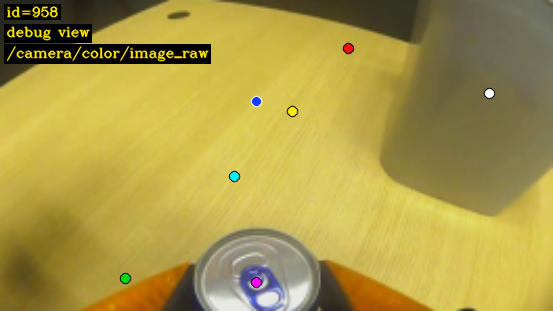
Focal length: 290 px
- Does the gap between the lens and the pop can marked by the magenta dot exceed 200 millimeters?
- no
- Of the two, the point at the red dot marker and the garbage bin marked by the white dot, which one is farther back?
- My answer is the point at the red dot marker.
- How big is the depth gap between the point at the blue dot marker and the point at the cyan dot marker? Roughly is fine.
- About 74 millimeters further away.
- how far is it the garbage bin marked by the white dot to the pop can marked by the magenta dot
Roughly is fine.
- I get 205 millimeters.
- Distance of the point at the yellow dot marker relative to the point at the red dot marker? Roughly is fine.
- Around 217 millimeters, point to point.
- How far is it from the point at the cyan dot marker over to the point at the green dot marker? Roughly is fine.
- Roughly 142 millimeters.
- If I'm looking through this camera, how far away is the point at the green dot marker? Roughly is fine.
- About 185 millimeters from the camera.
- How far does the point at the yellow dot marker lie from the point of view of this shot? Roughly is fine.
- Depth: 326 millimeters.
